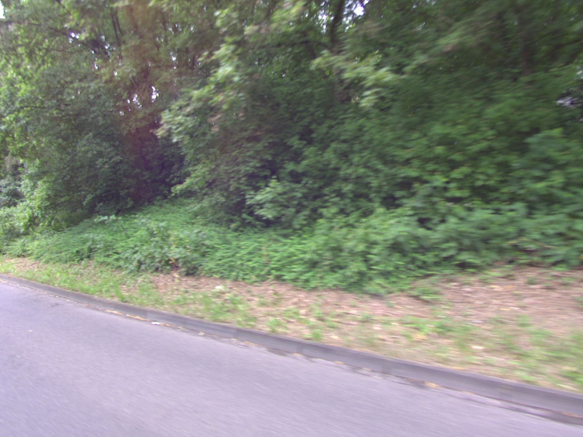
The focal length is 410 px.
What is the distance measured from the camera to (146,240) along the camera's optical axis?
386 inches

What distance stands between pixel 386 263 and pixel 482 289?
4.00ft

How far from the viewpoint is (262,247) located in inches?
296

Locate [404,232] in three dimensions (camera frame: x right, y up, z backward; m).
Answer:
(1.59, -0.20, -5.96)

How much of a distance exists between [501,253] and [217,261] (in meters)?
4.69

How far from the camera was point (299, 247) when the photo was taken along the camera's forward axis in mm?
6886

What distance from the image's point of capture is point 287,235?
25.0 feet

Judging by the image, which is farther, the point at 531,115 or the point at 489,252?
the point at 531,115

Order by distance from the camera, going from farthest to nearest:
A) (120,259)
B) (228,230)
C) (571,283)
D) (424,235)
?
(120,259) > (228,230) > (424,235) > (571,283)

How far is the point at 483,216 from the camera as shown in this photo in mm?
5577

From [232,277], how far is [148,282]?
1.98m

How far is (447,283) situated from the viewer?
18.3ft

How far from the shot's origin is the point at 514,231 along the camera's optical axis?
5839 mm

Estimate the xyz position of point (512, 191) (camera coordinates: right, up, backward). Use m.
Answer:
(3.16, 0.38, -6.20)

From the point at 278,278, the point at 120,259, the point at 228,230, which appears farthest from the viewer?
the point at 120,259

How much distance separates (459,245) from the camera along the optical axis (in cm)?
582

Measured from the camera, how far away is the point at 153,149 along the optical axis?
16.0m

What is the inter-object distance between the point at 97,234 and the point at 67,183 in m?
4.42

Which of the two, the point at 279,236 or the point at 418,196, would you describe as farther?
the point at 279,236

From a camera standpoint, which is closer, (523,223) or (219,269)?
(523,223)

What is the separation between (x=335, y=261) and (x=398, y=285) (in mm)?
1045

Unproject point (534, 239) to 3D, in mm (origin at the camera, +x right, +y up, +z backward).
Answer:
(3108, -267, -5586)

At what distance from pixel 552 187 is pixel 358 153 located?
336 centimetres
